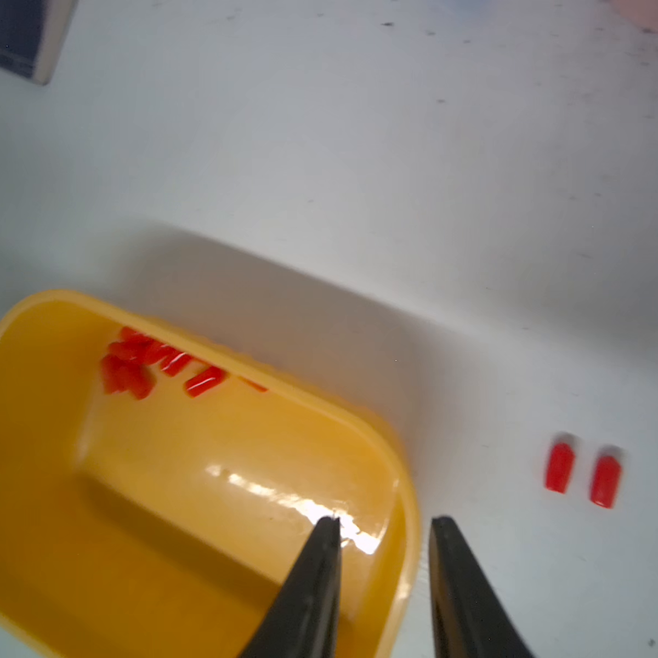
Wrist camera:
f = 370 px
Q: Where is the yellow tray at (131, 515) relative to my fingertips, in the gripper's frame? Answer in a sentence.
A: Go 6.3 inches left, 4.8 inches down and 3.9 inches forward.
